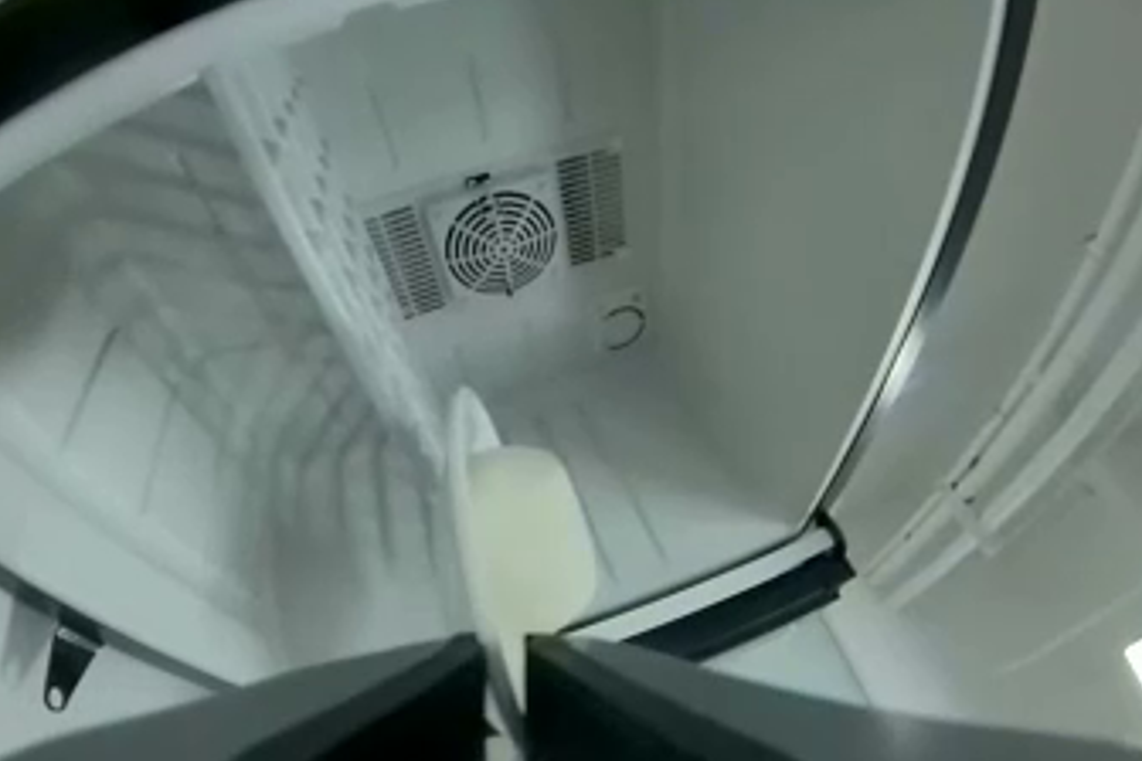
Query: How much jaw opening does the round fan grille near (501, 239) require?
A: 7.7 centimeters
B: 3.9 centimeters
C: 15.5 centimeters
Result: A: 7.7 centimeters
